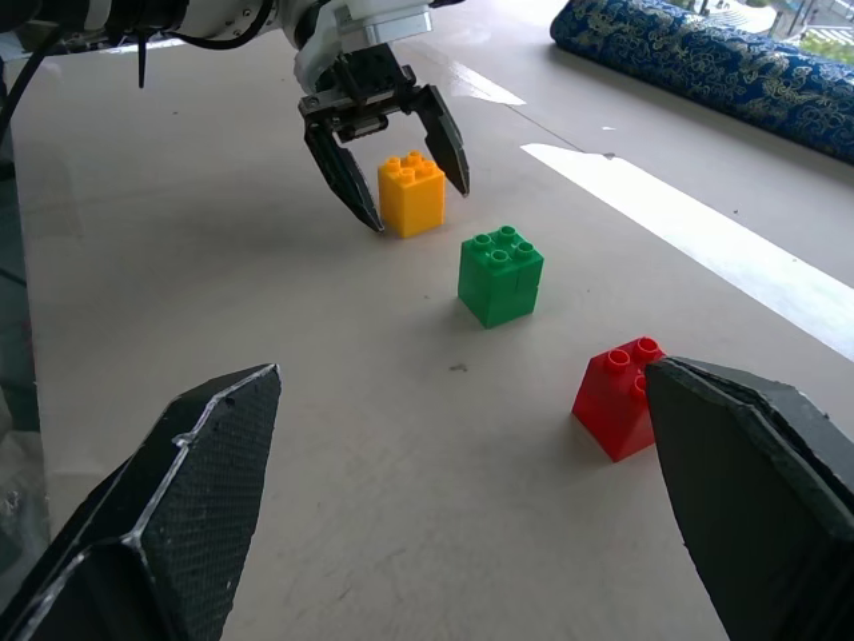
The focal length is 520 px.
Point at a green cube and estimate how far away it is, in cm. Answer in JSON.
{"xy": [499, 263], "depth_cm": 24.5}
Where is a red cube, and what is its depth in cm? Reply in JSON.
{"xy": [611, 407], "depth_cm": 20.6}
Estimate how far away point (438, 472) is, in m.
0.212
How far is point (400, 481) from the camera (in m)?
0.209
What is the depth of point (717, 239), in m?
0.324
